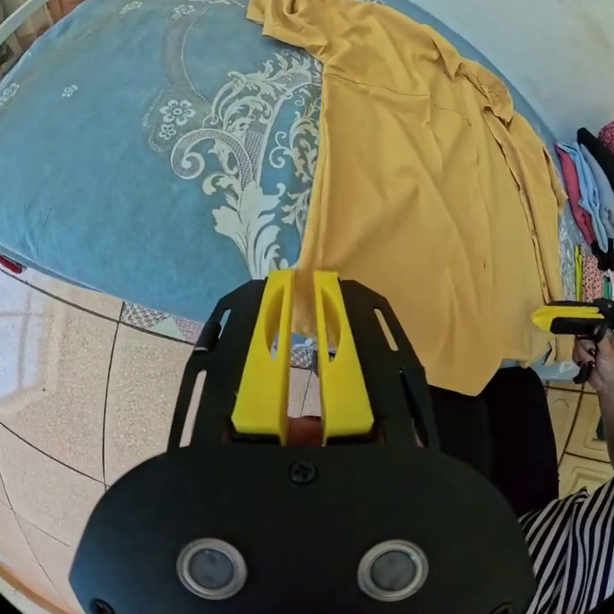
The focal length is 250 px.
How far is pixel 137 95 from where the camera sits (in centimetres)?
19.3

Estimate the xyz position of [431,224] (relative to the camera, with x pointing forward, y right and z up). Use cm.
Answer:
(30.6, 17.1, 11.0)

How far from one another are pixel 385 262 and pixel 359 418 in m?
0.244

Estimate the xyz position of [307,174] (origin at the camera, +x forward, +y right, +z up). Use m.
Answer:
(0.256, 0.001, 0.148)

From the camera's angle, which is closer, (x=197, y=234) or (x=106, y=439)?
(x=197, y=234)

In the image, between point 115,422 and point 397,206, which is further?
point 115,422

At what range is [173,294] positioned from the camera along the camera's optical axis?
22.5 cm

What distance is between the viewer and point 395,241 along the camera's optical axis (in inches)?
11.35

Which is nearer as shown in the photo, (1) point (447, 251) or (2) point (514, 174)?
(1) point (447, 251)

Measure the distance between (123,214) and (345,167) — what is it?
0.826ft

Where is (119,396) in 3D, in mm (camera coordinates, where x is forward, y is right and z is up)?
(717, -659, -331)

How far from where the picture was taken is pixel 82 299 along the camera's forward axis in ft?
2.170

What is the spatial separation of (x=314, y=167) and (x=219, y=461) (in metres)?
0.286

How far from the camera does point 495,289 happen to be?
34.1cm

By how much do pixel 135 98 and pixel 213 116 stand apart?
0.364ft

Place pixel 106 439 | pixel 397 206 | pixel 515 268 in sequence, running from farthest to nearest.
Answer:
pixel 106 439
pixel 515 268
pixel 397 206

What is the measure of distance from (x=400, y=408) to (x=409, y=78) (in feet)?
1.750

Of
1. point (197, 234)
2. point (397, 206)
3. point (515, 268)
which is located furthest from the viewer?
point (515, 268)

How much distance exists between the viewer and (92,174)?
18.4 cm

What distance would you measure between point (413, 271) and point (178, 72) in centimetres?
40.6

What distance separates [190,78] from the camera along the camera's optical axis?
0.701ft

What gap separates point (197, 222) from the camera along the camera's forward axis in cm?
22.3

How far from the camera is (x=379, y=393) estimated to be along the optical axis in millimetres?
72
